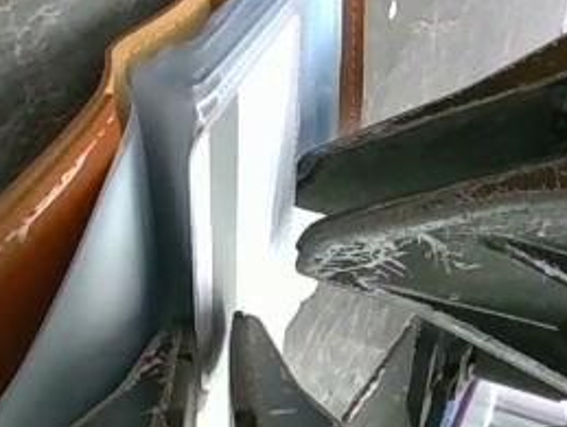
Along the camera's viewing axis, the spot at (x=99, y=58) is 12.8 centimeters out.
From the lens, the spot at (x=156, y=12) is about 13.6 centimeters away.
Between the spot at (x=191, y=121) and the spot at (x=303, y=169), the object deeper in the scene is the spot at (x=303, y=169).
From the viewpoint of this photo, the spot at (x=101, y=250) is 12.1 centimeters away.
The photo places the spot at (x=191, y=277) at a depth of 13.7 centimeters.
Relative to the camera, the spot at (x=276, y=79) sits at a depth of 15.5 centimeters.
Straight-line distance, the spot at (x=156, y=12) to the spot at (x=303, y=169): 5.8 centimeters.
